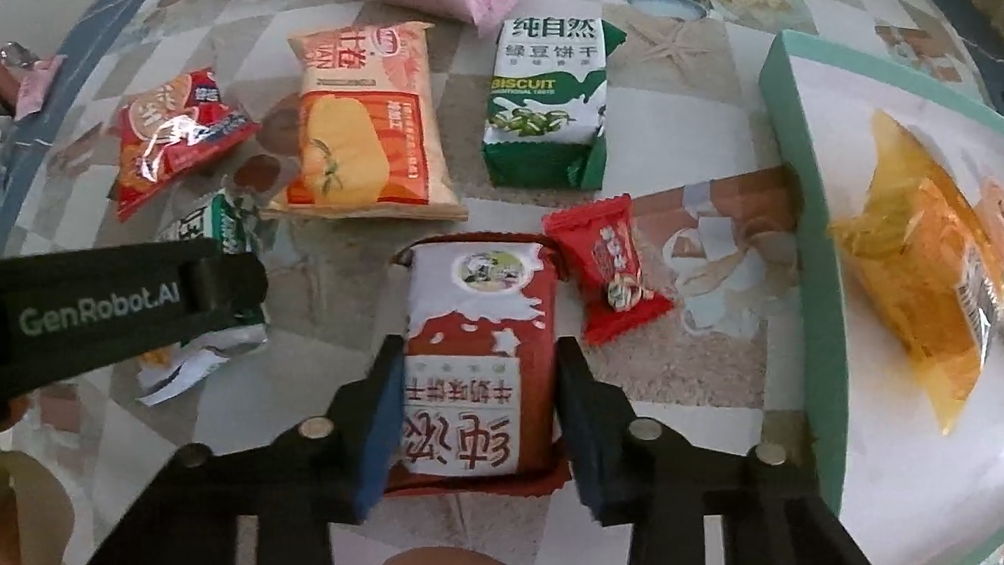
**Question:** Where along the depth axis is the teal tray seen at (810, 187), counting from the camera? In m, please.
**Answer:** about 0.115 meters

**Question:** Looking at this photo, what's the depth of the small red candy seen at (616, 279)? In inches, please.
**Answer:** about 4.7 inches

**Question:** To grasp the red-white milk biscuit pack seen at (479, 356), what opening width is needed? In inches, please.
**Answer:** about 1.5 inches

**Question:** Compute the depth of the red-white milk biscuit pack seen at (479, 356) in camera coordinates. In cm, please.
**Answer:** about 10.6 centimeters

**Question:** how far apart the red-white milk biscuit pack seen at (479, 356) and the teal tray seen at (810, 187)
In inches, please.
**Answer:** about 4.9 inches

